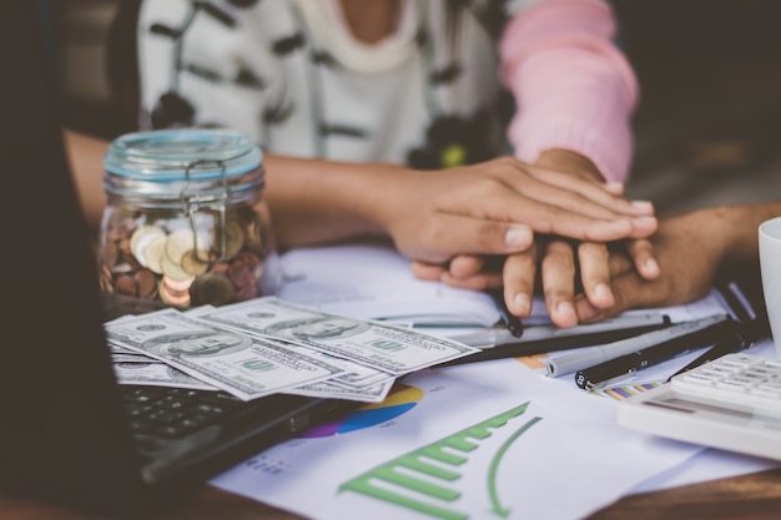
* **the black pen at (651, 356) grip opening:** 1 cm
* **the glass jar at (186, 218) width:** 12 cm
* **the hundred dollar bill at (337, 334) vs the glass jar lid at (184, 166) bigger:** the hundred dollar bill
* **depth of the hundred dollar bill at (337, 334):** 72 cm
